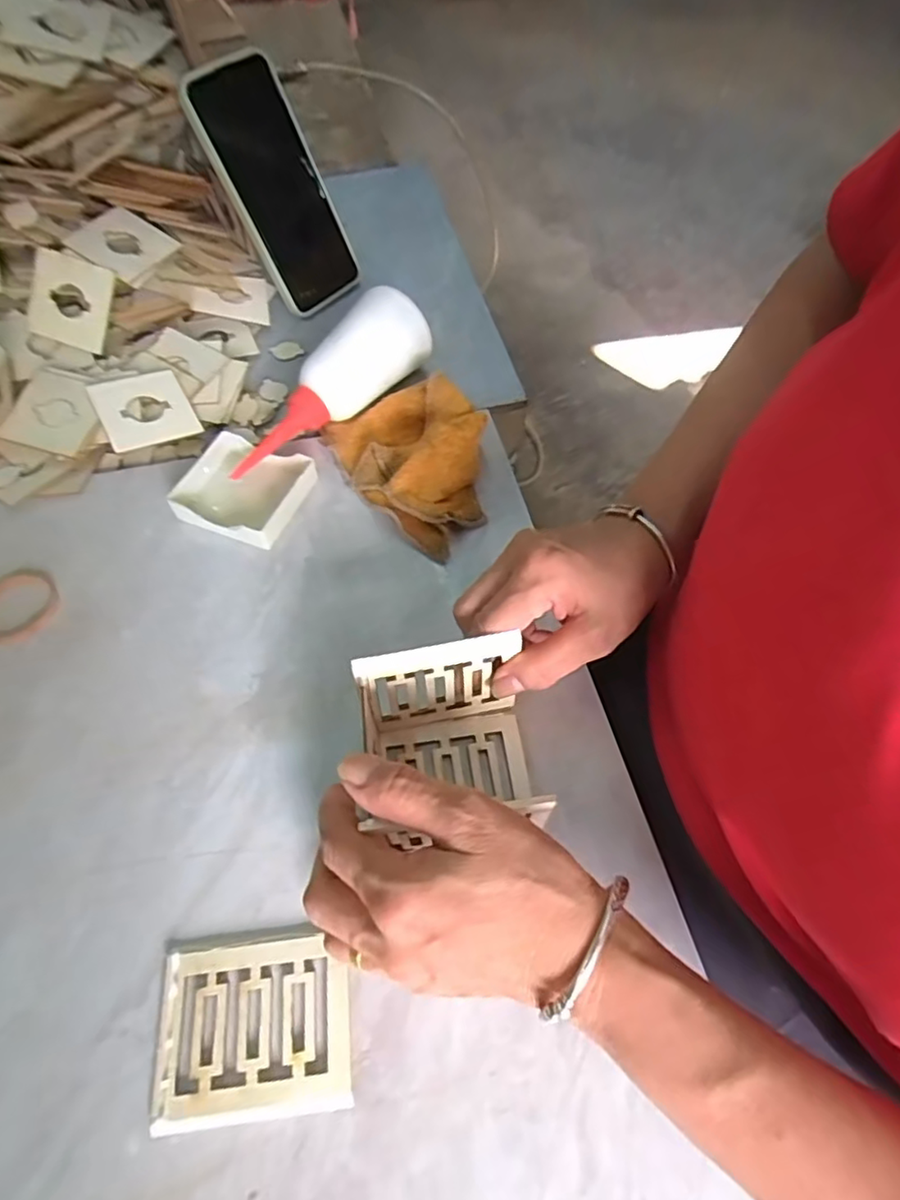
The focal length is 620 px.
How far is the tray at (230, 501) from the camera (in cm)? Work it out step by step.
Endpoints: (189, 470), (299, 507)
Physical size ~ 8.1 cm
Size in the image = sqrt((299 - 189)**2 + (507 - 470)**2) = 116 px
Distance from the camera = focal length * physical size / size in the image = 620 * 8.1 / 116 = 43.3 cm
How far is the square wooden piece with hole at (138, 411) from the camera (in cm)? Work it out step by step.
Endpoints: (100, 422), (189, 401)
Physical size ~ 6.7 cm
Size in the image = sqrt((189 - 100)**2 + (422 - 401)**2) = 91 px
Distance from the camera = focal length * physical size / size in the image = 620 * 6.7 / 91 = 45.6 cm
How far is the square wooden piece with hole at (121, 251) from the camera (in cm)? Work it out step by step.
Endpoints: (63, 241), (180, 247)
Physical size ~ 9.3 cm
Size in the image = sqrt((180 - 63)**2 + (247 - 241)**2) = 117 px
Distance from the camera = focal length * physical size / size in the image = 620 * 9.3 / 117 = 49.3 cm
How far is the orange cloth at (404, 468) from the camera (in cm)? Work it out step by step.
Endpoints: (365, 411), (483, 524)
Physical size ~ 11.3 cm
Size in the image = sqrt((483 - 365)**2 + (524 - 411)**2) = 163 px
Distance from the camera = focal length * physical size / size in the image = 620 * 11.3 / 163 = 43.0 cm
